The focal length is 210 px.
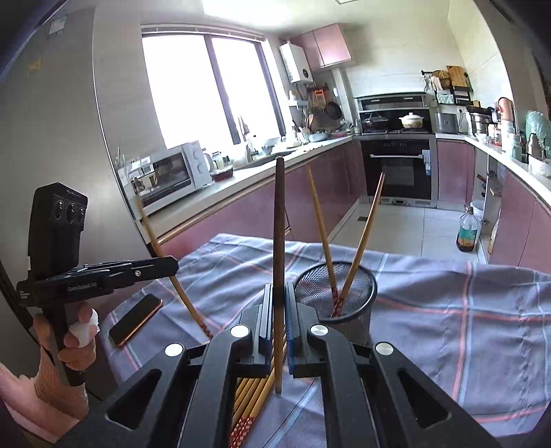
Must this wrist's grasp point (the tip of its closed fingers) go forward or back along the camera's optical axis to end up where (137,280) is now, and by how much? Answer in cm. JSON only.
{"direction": "forward", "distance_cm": 2.7}

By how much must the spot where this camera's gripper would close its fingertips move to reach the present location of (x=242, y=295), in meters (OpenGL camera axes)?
(-0.063, -0.067, -0.240)

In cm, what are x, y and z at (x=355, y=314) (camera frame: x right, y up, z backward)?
(6.8, -6.5, -16.6)

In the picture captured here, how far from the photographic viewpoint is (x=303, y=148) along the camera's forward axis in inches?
63.85

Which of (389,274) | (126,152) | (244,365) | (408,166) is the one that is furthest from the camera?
(408,166)

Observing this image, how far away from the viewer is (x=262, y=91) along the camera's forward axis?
191.8 centimetres

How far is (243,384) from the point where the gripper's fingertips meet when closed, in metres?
0.172

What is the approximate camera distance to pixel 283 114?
6.960ft

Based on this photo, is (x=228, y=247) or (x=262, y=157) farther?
(x=262, y=157)

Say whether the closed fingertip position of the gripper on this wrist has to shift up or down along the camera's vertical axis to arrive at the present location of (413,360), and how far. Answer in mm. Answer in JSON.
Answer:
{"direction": "down", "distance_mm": 107}

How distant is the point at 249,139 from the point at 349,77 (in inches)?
70.04

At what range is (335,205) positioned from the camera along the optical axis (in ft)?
5.937

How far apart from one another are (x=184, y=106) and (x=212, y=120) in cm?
28.9

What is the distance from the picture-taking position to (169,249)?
27.53 inches

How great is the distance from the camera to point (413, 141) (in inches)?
63.17

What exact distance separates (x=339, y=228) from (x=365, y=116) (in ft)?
4.857

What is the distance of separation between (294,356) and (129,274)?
154mm

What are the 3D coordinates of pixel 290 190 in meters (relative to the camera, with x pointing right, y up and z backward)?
(0.079, 0.286, -1.244)

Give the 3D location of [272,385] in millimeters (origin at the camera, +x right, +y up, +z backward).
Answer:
(-5, -177, -211)

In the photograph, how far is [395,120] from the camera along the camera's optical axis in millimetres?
1821

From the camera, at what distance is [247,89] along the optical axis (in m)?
1.748

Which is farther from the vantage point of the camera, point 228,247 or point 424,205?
point 424,205

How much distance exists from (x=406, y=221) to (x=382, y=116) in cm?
121.3

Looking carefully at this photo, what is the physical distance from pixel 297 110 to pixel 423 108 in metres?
1.492

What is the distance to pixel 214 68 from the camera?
4.506 ft

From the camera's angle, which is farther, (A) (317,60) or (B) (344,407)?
(A) (317,60)

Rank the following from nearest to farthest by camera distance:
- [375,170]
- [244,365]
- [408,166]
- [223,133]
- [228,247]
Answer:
1. [244,365]
2. [228,247]
3. [223,133]
4. [408,166]
5. [375,170]
